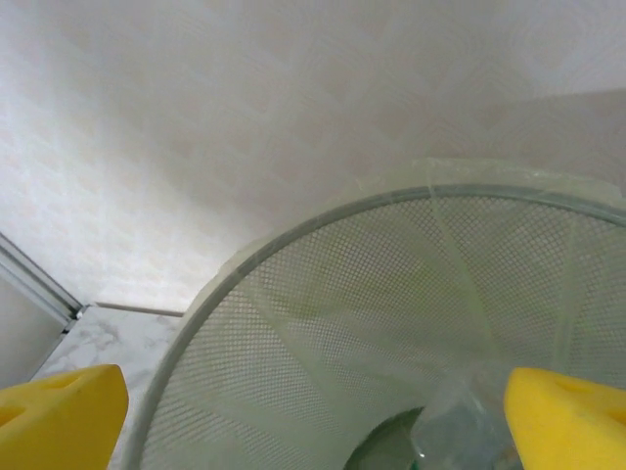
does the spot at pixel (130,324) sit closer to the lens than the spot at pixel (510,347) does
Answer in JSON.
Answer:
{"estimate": false}
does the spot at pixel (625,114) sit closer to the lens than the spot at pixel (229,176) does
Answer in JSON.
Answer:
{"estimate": true}
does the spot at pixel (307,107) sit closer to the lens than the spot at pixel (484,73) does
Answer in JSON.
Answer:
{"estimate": false}
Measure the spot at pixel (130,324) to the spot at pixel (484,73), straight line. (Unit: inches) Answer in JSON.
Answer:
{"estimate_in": 24.5}
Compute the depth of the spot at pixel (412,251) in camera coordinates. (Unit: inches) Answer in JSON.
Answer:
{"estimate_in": 10.0}
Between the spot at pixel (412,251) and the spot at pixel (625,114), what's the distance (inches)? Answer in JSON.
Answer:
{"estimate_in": 5.8}
